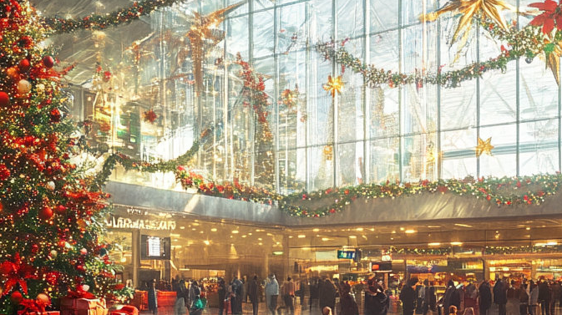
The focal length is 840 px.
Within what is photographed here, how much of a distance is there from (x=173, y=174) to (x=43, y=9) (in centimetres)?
821

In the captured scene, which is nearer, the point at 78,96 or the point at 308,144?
the point at 78,96

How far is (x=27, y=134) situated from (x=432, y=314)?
71.6 feet

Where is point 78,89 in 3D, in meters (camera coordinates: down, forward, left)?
(-2.33, 28.74, 6.97)

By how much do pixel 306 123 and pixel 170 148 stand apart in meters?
6.54

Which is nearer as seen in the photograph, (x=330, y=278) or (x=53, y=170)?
(x=53, y=170)

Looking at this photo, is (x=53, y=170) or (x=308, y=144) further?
(x=308, y=144)

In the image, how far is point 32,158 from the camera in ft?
41.2

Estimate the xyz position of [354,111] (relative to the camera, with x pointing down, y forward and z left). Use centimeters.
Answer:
(-182, 3377, -289)

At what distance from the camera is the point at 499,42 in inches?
1196

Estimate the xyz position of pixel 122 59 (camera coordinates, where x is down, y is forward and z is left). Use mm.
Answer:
(-3656, 31302, 5942)

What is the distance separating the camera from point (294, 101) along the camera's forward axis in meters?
34.7

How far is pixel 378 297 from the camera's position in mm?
15526

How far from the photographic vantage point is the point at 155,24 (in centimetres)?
3268

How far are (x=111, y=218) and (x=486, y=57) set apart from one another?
14564mm

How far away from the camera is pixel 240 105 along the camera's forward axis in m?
34.0

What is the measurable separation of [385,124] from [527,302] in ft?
31.0

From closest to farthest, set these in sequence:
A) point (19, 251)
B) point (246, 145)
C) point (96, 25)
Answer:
point (19, 251) → point (96, 25) → point (246, 145)

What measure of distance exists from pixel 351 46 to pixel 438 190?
7083mm

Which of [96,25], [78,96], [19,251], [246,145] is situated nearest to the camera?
[19,251]

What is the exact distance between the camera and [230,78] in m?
33.9

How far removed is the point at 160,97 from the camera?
31.5m

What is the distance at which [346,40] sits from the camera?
33730 mm
